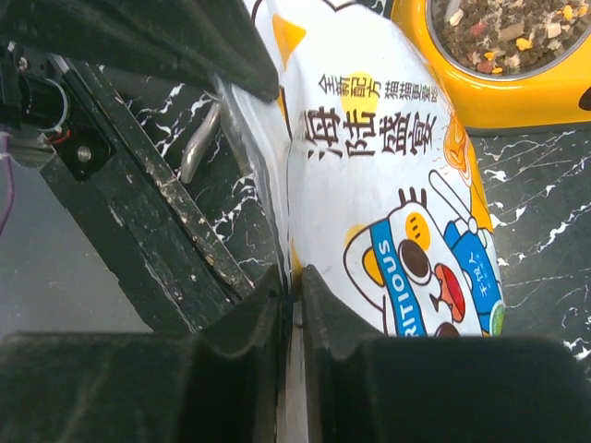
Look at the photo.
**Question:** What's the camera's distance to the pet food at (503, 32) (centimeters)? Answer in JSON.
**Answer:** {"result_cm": 32.7}

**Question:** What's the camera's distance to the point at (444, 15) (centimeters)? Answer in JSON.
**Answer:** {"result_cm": 34.4}

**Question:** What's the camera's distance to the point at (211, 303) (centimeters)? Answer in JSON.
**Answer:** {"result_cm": 45.1}

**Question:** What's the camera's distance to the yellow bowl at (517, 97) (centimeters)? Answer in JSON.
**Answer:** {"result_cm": 31.9}

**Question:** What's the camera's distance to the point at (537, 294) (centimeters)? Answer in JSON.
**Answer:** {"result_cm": 36.3}

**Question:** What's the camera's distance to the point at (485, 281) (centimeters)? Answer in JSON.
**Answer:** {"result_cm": 21.5}

